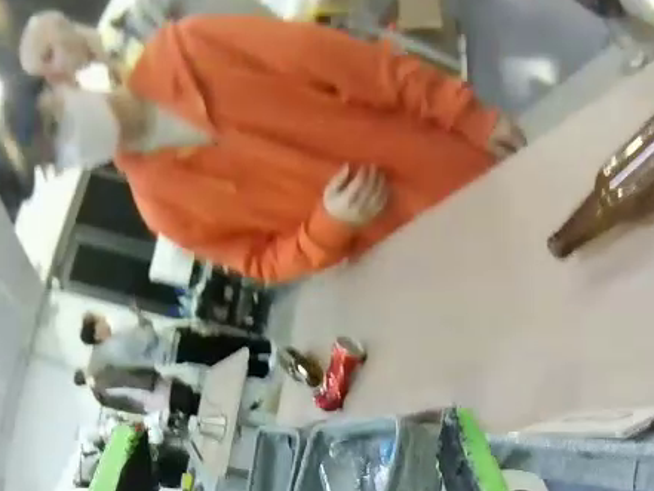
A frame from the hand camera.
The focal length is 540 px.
<question>If you measured from the camera, would the basket at [633, 448] or the surface at [650, 335] be closer?</question>
<answer>basket at [633, 448]</answer>
<question>Of the surface at [378, 125] and the surface at [472, 321], which has the smaller depth?</question>
<answer>surface at [472, 321]</answer>
<question>Find the depth of the red can at [337, 374]. [millimetres]</question>
<answer>862</answer>
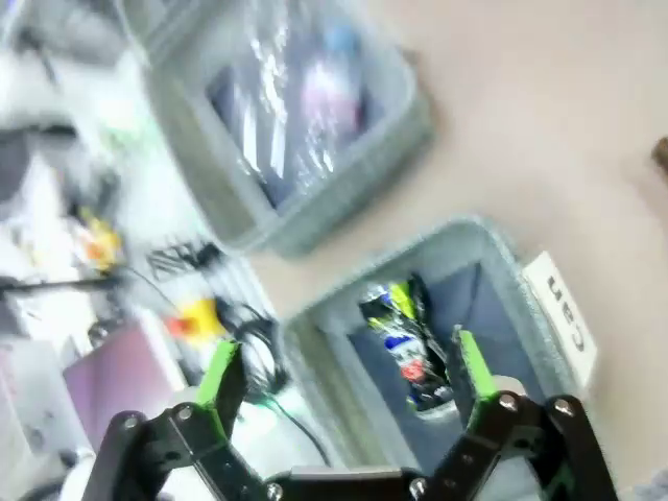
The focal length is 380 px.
<question>If you measured from the camera, would the surface at [88, 323] or the dark can at [408, 333] be closer?</question>
<answer>dark can at [408, 333]</answer>
<question>Of the surface at [457, 463] and the surface at [476, 21], which has the smaller depth?</question>
<answer>surface at [457, 463]</answer>
<question>Find the depth of the surface at [442, 137]. [millimetres]</question>
<answer>350</answer>
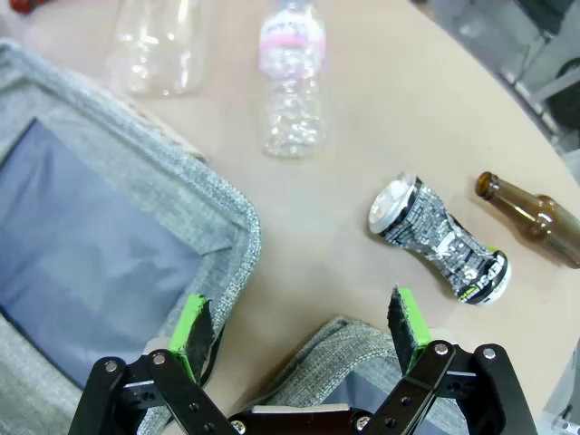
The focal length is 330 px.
<question>Find the depth of the surface at [352, 80]. [millimetres]</question>
<answer>293</answer>
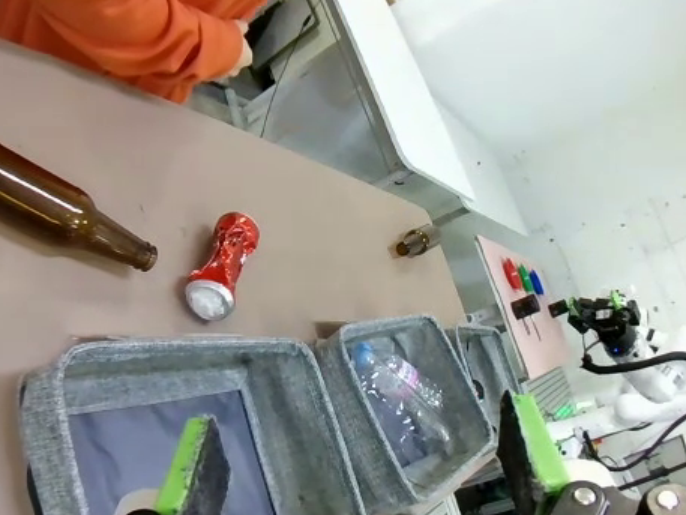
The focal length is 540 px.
<question>Find the depth of the red can at [224, 265]. [millimetres]</question>
<answer>549</answer>
